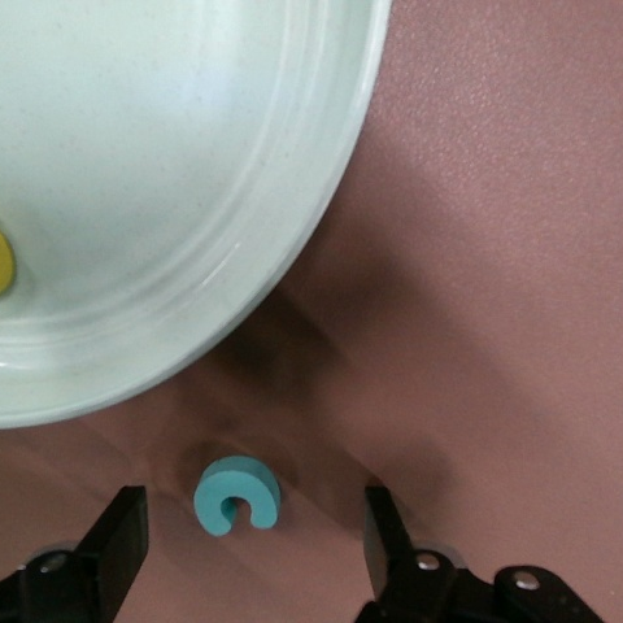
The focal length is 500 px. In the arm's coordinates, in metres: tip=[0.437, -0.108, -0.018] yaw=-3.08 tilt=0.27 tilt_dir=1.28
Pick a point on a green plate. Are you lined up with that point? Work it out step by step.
Green plate: pixel (295, 209)
Where the gripper would land: (254, 507)
Error right in the picture ≈ 0.017 m
Error up in the picture ≈ 0.100 m
Picture right, in the arm's axes = (cos(yaw), sin(yaw)) = (cos(-3.08), sin(-3.08)) = (-0.998, -0.062)
Picture up, in the arm's axes = (-sin(yaw), cos(yaw)) = (0.062, -0.998)
Move = error right × picture right + error up × picture up = 0.017 × (-0.998, -0.062) + 0.100 × (0.062, -0.998) = (-0.011, -0.101) m
Target = tip + move = (0.437, -0.108) + (-0.011, -0.101) = (0.426, -0.209) m
Length of the move = √((-0.011)² + (-0.101)²) = 0.102 m
Lined up (within 0.02 m)? 0.102 ≥ 0.02, so no
